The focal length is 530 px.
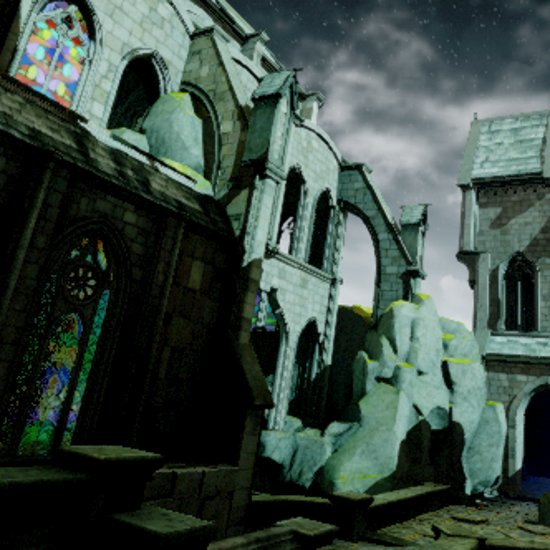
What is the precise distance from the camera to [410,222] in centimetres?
2547

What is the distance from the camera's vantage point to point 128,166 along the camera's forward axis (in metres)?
13.4

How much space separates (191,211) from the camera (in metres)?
14.5

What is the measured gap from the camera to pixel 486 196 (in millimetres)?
28836

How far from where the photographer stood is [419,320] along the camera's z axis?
76.1 ft

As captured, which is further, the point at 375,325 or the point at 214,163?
the point at 375,325

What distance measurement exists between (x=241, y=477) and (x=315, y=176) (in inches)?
651

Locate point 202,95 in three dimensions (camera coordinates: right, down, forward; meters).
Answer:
(-2.42, -6.26, 18.23)

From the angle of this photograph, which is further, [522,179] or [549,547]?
[522,179]

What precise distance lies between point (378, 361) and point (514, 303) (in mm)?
15100

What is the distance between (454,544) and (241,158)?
11.5 meters

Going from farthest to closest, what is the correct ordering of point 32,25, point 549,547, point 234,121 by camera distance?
point 234,121, point 32,25, point 549,547

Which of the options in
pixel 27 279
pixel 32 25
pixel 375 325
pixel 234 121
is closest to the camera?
pixel 27 279

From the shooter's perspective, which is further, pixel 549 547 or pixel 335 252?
pixel 335 252

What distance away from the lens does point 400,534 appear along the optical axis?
1545 centimetres

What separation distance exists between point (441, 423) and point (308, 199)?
39.2ft

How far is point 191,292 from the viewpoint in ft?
47.0

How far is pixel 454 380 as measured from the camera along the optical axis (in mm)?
22702

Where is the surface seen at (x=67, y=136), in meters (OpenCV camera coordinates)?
(-4.46, -3.10, 12.10)

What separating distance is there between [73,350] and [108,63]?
8.88m

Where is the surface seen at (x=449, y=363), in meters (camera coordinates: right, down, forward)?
(7.72, 3.81, 22.91)

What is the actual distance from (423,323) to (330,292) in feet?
18.1

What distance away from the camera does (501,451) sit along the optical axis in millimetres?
22701
